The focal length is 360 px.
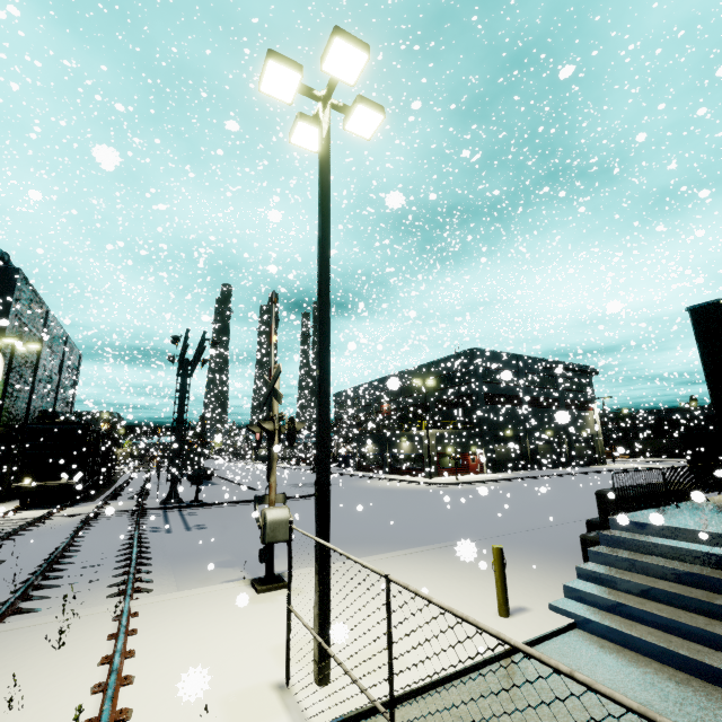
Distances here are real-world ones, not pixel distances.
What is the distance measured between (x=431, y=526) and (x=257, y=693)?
1215 cm

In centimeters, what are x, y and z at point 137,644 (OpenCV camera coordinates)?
(-364, 462, 588)

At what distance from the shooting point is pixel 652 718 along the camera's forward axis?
1435 millimetres

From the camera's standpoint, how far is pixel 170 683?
4.89 meters

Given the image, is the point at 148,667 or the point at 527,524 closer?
the point at 148,667

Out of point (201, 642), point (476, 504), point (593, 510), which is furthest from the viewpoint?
point (476, 504)

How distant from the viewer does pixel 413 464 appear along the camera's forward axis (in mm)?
40281

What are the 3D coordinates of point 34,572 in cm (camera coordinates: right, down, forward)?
(-881, 570, 973)

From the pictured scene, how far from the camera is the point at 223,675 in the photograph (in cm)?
503

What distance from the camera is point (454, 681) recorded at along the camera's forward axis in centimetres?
498

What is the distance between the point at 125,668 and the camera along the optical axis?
5.24 m

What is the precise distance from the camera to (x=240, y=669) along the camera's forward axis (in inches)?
203

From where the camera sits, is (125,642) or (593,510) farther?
(593,510)

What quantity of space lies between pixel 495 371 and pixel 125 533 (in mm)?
41466

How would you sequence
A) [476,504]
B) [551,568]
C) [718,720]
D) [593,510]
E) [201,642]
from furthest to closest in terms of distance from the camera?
[476,504] → [593,510] → [551,568] → [201,642] → [718,720]

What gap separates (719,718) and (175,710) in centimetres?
645

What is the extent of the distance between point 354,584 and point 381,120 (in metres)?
10.2

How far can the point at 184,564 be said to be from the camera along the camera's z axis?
1096 cm

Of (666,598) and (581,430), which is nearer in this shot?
(666,598)

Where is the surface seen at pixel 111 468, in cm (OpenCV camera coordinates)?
(-2639, 1138, 3812)

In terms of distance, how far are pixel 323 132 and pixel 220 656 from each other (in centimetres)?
903

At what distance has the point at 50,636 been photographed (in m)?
6.21

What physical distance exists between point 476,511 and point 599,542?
423 inches
